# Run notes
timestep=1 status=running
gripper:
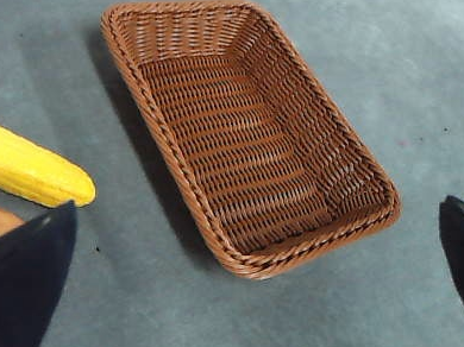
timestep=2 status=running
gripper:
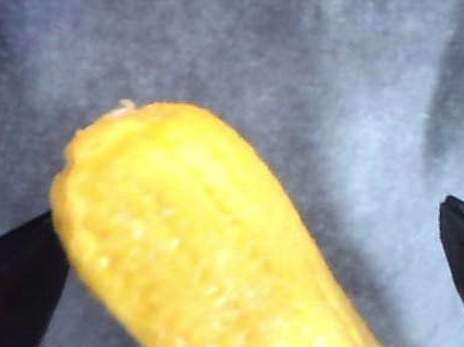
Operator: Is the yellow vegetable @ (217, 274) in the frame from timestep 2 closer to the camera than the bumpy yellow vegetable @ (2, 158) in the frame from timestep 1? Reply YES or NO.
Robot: YES.
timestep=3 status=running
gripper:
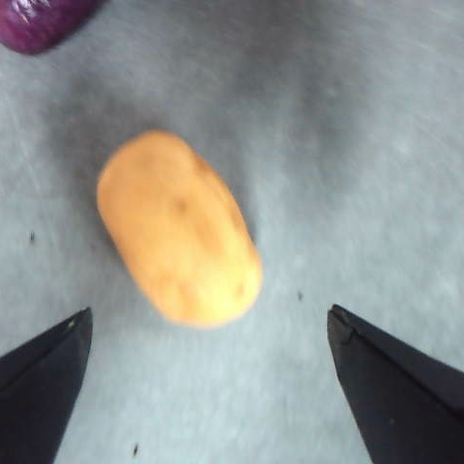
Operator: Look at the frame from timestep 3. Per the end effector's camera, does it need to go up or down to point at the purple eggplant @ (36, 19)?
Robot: Up.
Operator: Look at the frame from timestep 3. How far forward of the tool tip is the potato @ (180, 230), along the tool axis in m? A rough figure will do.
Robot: Roughly 0.05 meters.
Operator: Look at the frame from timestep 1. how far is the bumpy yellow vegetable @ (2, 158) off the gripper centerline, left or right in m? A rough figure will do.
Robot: 0.19 meters to the left.
